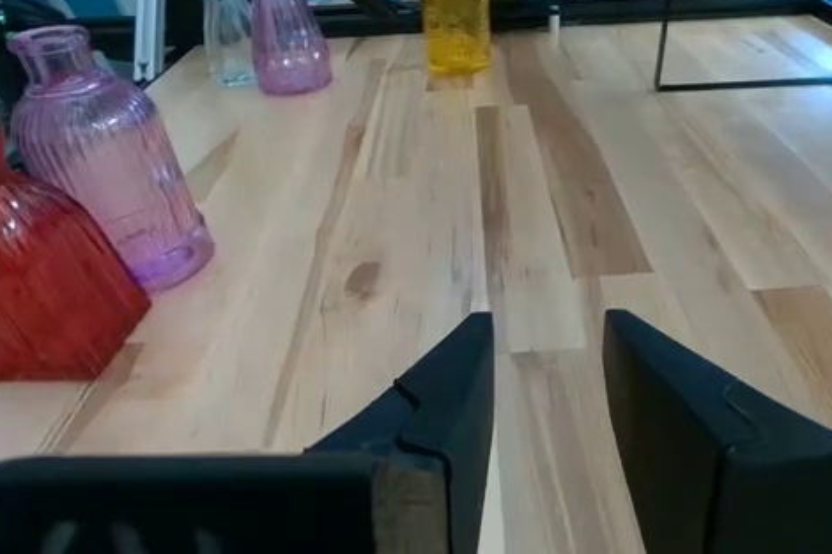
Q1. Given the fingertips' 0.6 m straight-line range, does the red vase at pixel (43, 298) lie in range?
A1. Yes.

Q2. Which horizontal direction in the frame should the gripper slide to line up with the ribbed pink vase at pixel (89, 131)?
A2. left

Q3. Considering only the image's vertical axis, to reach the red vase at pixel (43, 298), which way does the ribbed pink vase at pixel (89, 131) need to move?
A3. down

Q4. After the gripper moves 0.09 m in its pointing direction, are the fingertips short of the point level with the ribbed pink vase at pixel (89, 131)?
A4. Yes.

